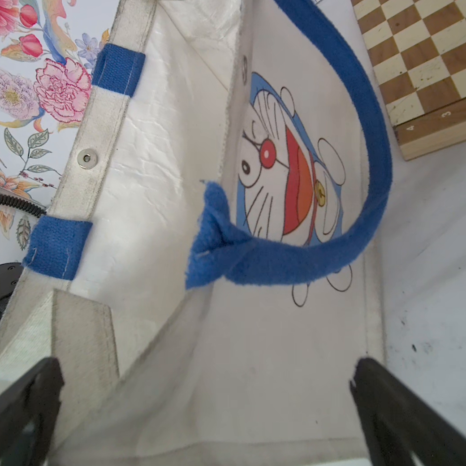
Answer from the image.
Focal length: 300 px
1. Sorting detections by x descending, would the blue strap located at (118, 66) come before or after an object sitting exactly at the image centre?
After
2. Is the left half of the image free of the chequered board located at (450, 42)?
Yes
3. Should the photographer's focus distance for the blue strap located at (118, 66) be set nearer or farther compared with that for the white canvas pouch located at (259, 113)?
Farther
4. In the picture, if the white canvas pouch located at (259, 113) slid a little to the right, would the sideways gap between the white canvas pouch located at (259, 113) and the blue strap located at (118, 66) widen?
Yes
